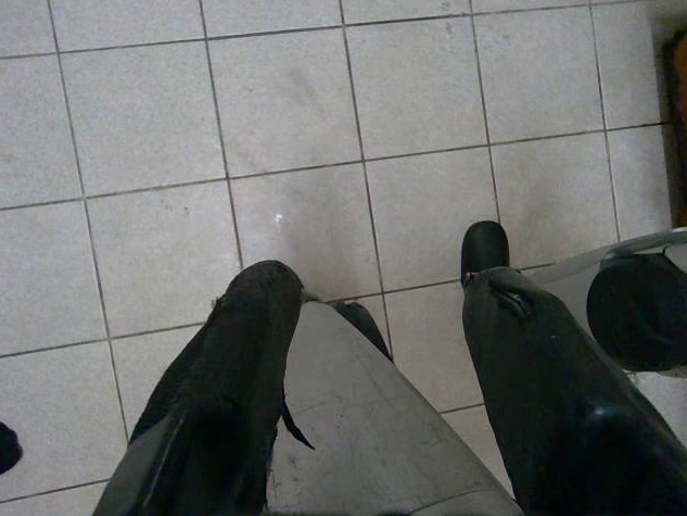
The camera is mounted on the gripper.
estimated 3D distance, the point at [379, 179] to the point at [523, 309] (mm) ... 583
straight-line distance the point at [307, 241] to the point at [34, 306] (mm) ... 382
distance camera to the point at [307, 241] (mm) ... 641
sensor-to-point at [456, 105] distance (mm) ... 648
